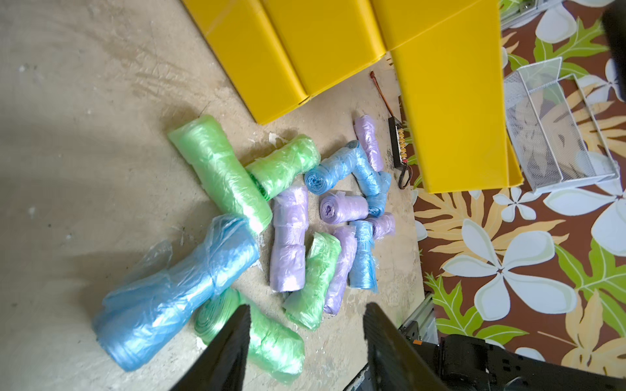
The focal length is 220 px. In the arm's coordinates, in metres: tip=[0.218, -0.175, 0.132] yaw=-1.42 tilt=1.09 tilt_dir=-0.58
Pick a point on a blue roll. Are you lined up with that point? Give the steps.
Blue roll: at (148, 310)
Going straight down, the gripper lands at: (204, 293)
Error right in the image ~ -0.032 m
Error up in the image ~ -0.004 m
Image right, in the arm's axes = (cos(yaw), sin(yaw)) = (cos(-1.42), sin(-1.42)) = (0.150, -0.989)
Image up, in the arm's axes = (-sin(yaw), cos(yaw)) = (0.989, 0.150)
Move = error right * image right + error up * image up = -0.032 * (0.150, -0.989) + (-0.004) * (0.989, 0.150) = (-0.009, 0.031) m
Target = tip + move = (0.218, -0.175) + (-0.009, 0.031) = (0.209, -0.144) m
Distance to move = sqrt((-0.009)**2 + 0.031**2) = 0.032 m
Lined up (within 0.02 m)? 0.032 >= 0.02, so no
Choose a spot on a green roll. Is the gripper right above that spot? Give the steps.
Green roll: at (201, 141)
Going straight down, the gripper lands at: (204, 293)
Error right in the image ~ -0.014 m
Error up in the image ~ 0.103 m
Image right, in the arm's axes = (cos(yaw), sin(yaw)) = (cos(-1.42), sin(-1.42)) = (0.150, -0.989)
Image up, in the arm's axes = (-sin(yaw), cos(yaw)) = (0.989, 0.150)
Move = error right * image right + error up * image up = -0.014 * (0.150, -0.989) + 0.103 * (0.989, 0.150) = (0.100, 0.029) m
Target = tip + move = (0.218, -0.175) + (0.100, 0.029) = (0.318, -0.146) m
Distance to move = sqrt(0.100**2 + 0.029**2) = 0.104 m
Lined up (within 0.02 m)? 0.104 >= 0.02, so no
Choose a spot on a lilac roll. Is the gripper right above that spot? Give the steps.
Lilac roll: at (288, 258)
Going straight down, the gripper lands at: (204, 293)
Error right in the image ~ 0.084 m
Error up in the image ~ 0.021 m
Image right, in the arm's axes = (cos(yaw), sin(yaw)) = (cos(-1.42), sin(-1.42)) = (0.150, -0.989)
Image up, in the arm's axes = (-sin(yaw), cos(yaw)) = (0.989, 0.150)
Move = error right * image right + error up * image up = 0.084 * (0.150, -0.989) + 0.021 * (0.989, 0.150) = (0.033, -0.080) m
Target = tip + move = (0.218, -0.175) + (0.033, -0.080) = (0.251, -0.255) m
Distance to move = sqrt(0.033**2 + (-0.080)**2) = 0.087 m
Lined up (within 0.02 m)? 0.087 >= 0.02, so no
